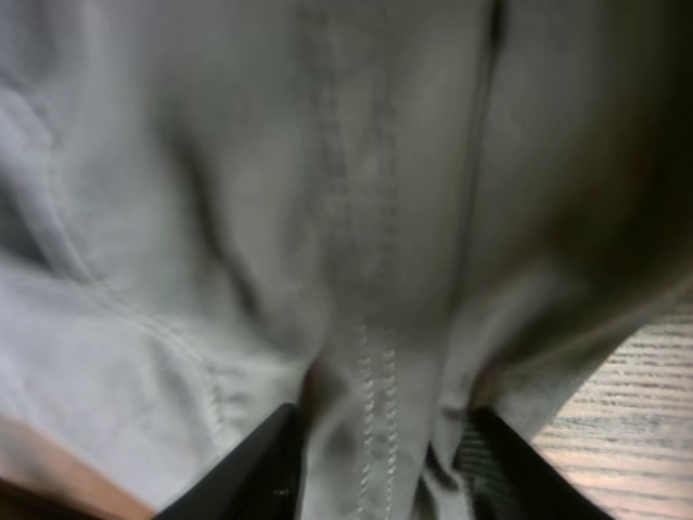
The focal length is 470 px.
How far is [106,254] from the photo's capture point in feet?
0.441

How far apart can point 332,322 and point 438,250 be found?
0.032 meters

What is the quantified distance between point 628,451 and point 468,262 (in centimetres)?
6.3

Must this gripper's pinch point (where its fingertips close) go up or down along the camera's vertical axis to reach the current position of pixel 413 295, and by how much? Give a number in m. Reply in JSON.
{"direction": "up", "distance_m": 0.027}

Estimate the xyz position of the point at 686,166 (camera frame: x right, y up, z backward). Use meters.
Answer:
(0.049, 0.013, -0.063)

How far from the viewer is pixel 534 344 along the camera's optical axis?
8.8 centimetres

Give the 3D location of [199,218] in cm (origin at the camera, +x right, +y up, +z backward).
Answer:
(-3.3, 0.9, -10.9)

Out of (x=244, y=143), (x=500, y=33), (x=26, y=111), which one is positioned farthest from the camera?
(x=26, y=111)

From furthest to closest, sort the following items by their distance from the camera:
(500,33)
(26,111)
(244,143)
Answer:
(26,111), (244,143), (500,33)

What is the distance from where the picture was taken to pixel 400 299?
94mm

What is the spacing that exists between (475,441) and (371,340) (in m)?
0.030

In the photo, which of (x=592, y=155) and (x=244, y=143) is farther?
(x=244, y=143)

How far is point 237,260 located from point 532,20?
0.076 meters

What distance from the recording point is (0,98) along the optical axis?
0.122 meters

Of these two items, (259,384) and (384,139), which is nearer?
(384,139)

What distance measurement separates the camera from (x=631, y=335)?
0.276 ft

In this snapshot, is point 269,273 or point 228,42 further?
point 269,273

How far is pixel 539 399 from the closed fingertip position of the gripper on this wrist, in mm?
35

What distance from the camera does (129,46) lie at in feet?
0.299

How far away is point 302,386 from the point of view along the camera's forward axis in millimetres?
119

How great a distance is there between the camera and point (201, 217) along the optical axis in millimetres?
108

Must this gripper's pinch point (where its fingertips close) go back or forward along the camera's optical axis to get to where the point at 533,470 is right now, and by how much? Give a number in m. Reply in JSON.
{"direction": "back", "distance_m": 0.031}

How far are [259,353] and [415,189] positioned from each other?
0.214 ft

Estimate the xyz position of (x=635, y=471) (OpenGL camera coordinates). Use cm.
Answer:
(6.8, -5.0, -10.5)

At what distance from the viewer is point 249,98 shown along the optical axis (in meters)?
0.086

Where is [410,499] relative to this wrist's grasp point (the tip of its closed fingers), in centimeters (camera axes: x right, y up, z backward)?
(0.9, -2.7, -2.5)
